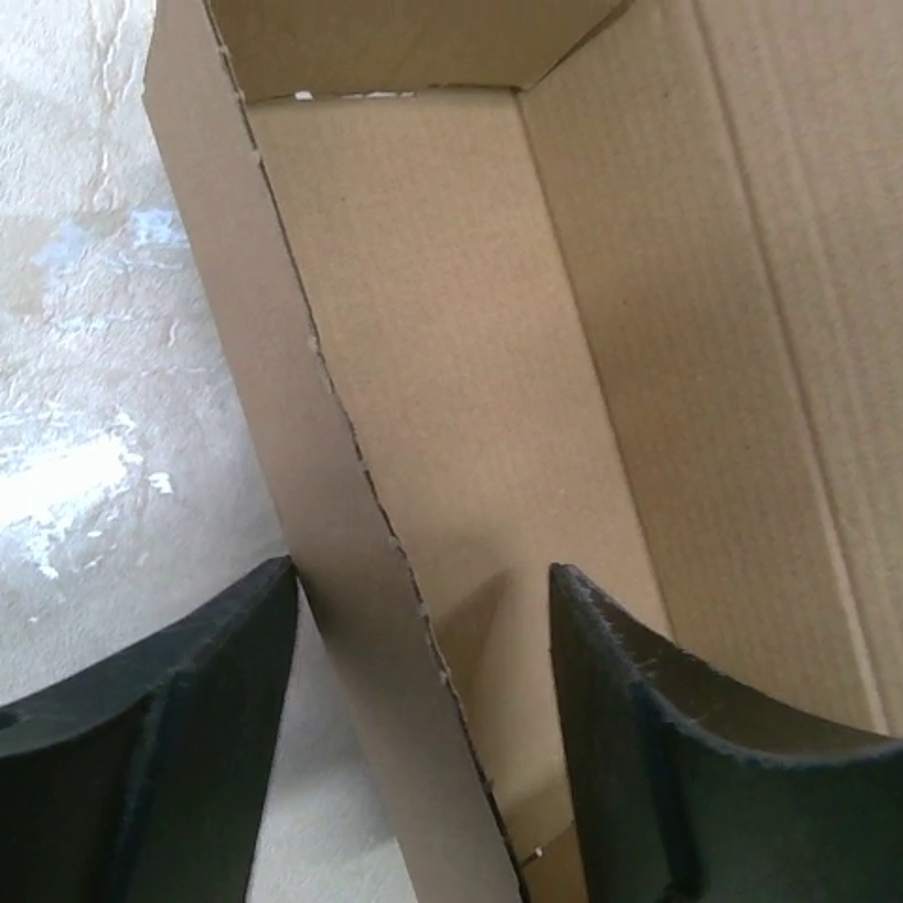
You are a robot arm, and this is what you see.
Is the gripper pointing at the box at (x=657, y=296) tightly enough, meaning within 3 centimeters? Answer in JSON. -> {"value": false}
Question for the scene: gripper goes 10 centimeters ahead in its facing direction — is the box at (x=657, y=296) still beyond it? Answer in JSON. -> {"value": false}
